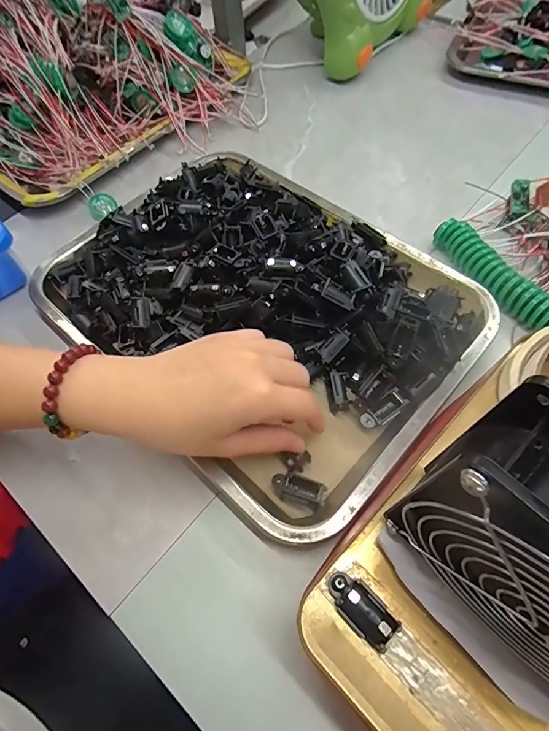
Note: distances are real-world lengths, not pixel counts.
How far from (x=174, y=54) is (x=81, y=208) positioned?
20.3cm

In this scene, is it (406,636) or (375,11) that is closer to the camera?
(406,636)

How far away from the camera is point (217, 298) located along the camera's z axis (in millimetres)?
321

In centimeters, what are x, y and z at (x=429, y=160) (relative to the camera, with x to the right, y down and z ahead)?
(17.3, -22.9, 45.2)

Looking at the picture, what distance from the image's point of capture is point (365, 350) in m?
0.309

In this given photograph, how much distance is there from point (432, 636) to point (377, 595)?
2.9 centimetres

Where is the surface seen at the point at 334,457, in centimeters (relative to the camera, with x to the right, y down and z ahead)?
(4.4, 6.7, 29.5)

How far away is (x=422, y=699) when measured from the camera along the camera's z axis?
180 millimetres

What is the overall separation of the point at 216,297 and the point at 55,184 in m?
0.255

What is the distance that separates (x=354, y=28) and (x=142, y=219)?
0.366 m

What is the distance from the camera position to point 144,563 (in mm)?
271

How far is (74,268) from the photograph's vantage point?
37.6 cm

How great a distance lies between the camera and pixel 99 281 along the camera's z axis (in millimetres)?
371

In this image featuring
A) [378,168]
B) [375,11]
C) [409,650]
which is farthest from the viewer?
[375,11]

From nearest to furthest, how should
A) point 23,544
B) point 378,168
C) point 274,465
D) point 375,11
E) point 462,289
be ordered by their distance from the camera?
point 274,465
point 462,289
point 378,168
point 375,11
point 23,544

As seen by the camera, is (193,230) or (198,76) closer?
(193,230)

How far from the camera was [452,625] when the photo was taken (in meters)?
0.191

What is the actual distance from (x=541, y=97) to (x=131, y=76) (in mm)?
489

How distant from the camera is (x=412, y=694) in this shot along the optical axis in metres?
0.181

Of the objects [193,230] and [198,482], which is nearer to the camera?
[198,482]

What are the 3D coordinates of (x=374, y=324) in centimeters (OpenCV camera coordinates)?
(7.6, -3.1, 30.5)

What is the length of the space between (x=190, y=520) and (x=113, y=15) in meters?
0.516

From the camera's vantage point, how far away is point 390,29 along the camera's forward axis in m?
0.540
